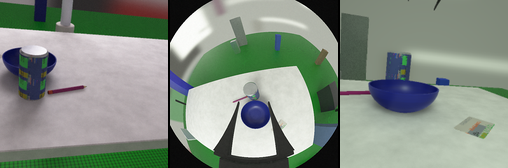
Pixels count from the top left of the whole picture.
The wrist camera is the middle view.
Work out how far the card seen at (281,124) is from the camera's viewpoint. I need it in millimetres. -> ~250 millimetres
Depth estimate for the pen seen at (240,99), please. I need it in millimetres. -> ~351 millimetres
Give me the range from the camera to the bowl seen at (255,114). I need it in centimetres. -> ~30 centimetres
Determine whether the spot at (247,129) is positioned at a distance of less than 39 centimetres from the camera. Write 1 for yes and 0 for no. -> 1
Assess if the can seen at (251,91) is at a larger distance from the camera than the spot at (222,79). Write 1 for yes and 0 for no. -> 0
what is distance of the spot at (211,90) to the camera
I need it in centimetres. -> ~44 centimetres
